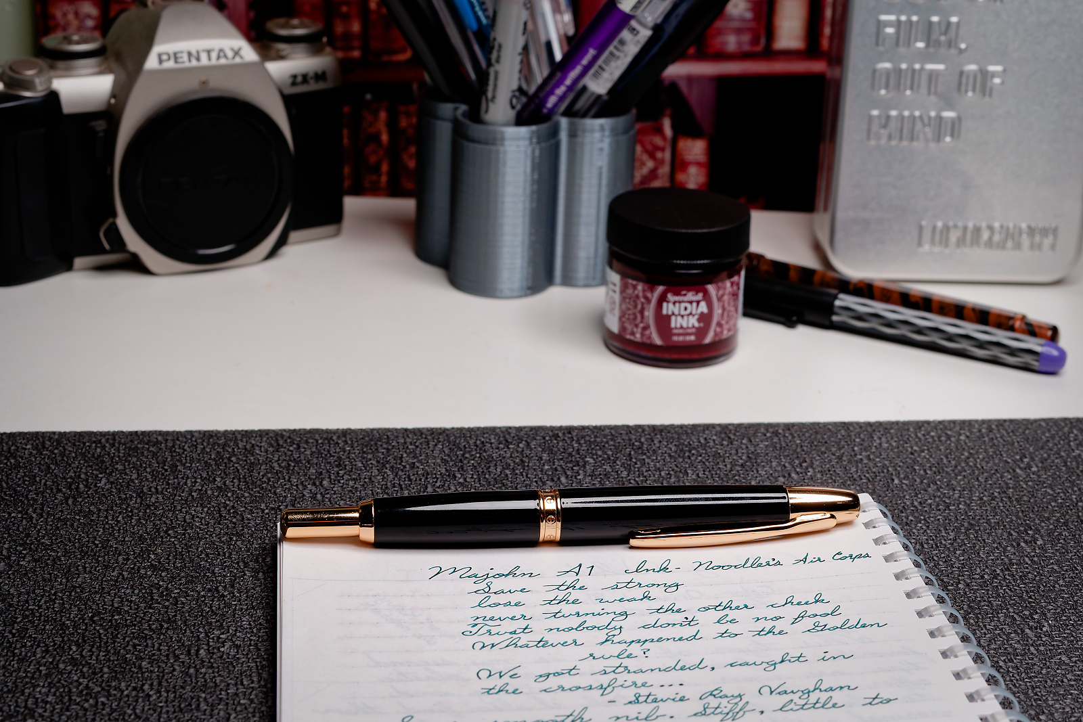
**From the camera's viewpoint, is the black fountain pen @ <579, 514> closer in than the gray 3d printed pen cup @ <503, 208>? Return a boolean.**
True

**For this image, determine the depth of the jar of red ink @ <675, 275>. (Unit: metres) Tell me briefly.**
Around 0.526 meters.

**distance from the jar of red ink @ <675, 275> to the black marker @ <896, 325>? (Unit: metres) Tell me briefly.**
0.085 meters or so.

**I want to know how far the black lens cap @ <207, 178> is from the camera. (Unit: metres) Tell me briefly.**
Estimated at 0.581 meters.

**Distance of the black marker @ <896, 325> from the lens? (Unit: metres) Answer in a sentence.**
The camera is 0.560 meters from the black marker @ <896, 325>.

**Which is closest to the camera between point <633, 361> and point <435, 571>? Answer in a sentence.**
Point <435, 571> is closest.

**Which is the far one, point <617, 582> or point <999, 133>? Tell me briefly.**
Farther: point <999, 133>

